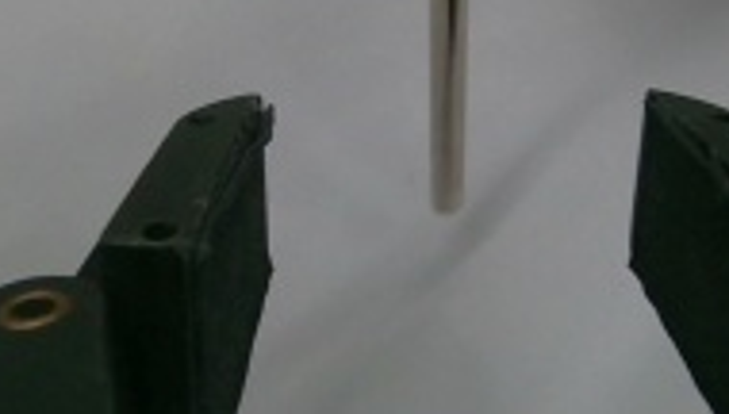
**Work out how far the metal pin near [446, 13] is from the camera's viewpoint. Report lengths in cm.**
13.3 cm

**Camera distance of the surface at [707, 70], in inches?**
7.6 in

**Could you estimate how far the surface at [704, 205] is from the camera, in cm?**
8.4 cm

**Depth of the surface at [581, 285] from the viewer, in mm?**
162 mm

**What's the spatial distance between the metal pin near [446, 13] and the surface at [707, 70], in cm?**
9.0 cm

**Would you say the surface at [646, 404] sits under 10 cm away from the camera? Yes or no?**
No

